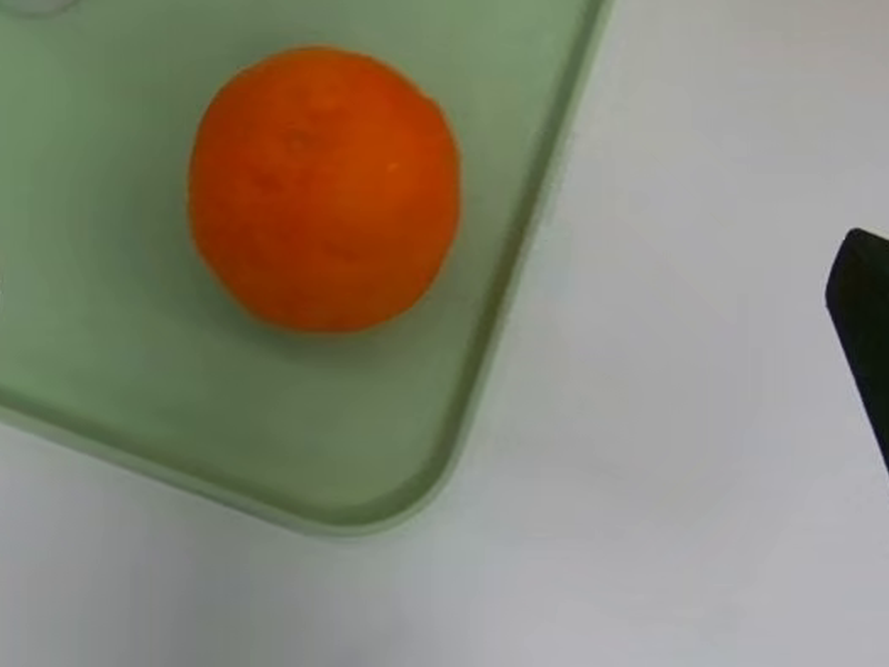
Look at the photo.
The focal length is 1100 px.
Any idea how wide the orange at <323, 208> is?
Approx. 6.8cm
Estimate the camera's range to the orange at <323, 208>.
Approx. 26.4cm
